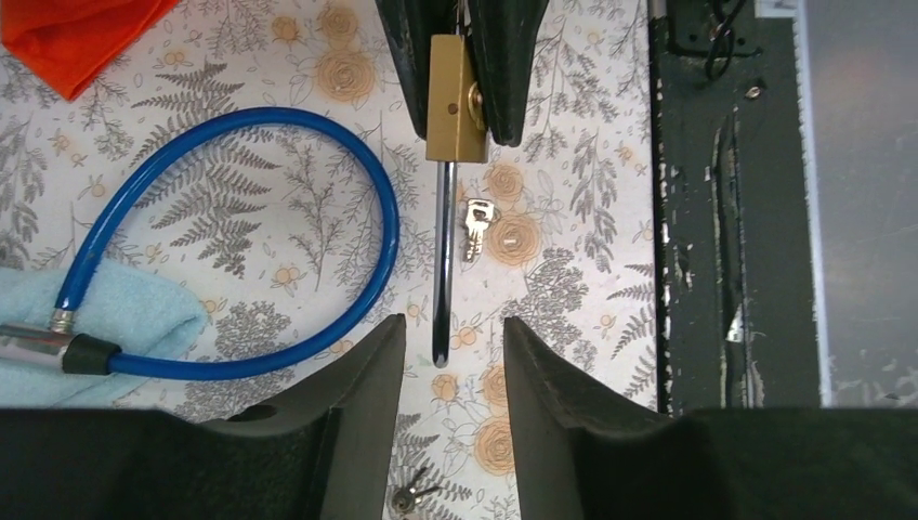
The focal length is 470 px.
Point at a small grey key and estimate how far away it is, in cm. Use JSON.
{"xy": [480, 216], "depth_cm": 33.3}
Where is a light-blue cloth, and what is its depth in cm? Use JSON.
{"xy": [142, 313], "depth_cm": 29.5}
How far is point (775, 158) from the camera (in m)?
0.36
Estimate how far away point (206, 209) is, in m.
0.32
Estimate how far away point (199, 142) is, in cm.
31.8
